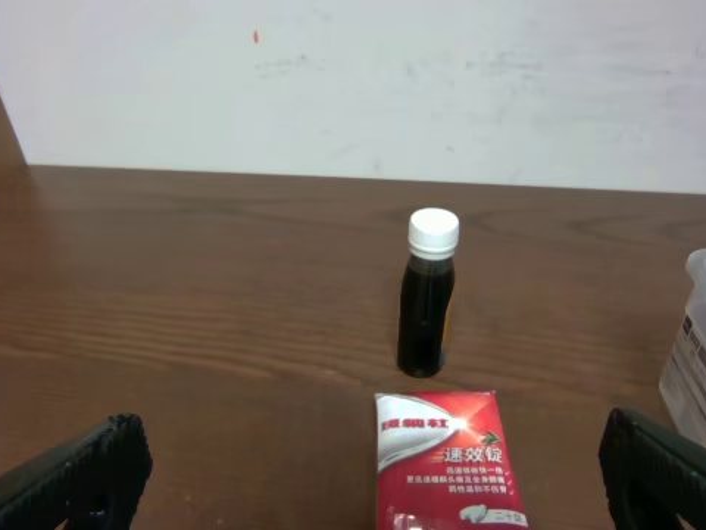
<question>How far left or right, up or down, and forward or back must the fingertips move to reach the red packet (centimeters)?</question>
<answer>right by 3.9 / down by 11.9 / forward by 8.6</answer>
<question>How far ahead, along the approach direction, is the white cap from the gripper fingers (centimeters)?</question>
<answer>19.5</answer>
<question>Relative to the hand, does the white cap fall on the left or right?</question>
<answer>right</answer>
